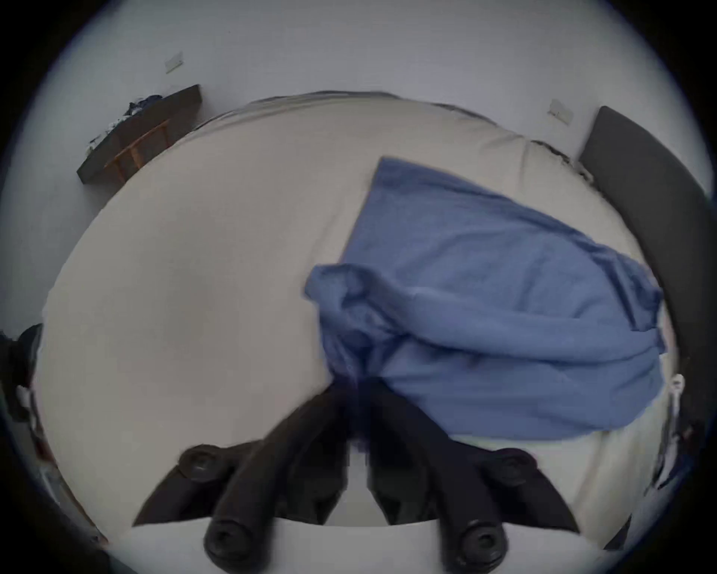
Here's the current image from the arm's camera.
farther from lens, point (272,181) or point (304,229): point (272,181)
